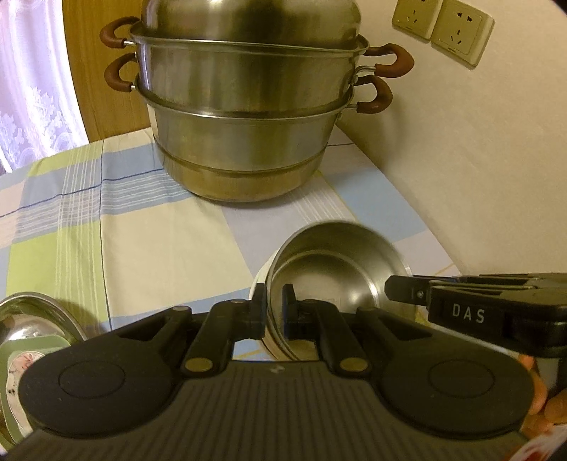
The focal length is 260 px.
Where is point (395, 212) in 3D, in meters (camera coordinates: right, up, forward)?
(0.192, 0.019, 0.397)

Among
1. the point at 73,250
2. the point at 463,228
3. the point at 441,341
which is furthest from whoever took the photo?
the point at 463,228

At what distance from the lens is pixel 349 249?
20.6 cm

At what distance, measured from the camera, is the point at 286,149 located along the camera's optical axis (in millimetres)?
282

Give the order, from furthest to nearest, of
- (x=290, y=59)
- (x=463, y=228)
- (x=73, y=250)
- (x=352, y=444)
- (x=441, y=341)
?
(x=463, y=228)
(x=73, y=250)
(x=290, y=59)
(x=441, y=341)
(x=352, y=444)

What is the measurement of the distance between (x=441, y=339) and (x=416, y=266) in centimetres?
31.4

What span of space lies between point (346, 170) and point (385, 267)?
279mm

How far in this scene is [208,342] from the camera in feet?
0.230

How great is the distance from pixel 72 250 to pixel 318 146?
353 mm

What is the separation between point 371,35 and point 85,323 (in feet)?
2.045

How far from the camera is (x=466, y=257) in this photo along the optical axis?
13.22 inches

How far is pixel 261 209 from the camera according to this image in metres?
0.363

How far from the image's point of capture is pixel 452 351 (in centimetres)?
5.6

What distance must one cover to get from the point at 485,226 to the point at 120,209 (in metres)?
0.524

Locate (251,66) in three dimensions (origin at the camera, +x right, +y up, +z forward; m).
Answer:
(-0.021, 0.135, 0.197)

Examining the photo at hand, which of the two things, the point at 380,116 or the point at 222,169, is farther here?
the point at 380,116

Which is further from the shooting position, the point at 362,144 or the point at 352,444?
the point at 362,144

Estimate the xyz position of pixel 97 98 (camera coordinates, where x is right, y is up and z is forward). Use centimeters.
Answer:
(-31.6, 22.3, 35.0)

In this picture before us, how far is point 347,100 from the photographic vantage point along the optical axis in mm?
286

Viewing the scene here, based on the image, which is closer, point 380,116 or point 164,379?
point 164,379

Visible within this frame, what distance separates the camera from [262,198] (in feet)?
1.107

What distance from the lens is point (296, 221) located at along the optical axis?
357 millimetres

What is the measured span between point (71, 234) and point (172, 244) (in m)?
0.158
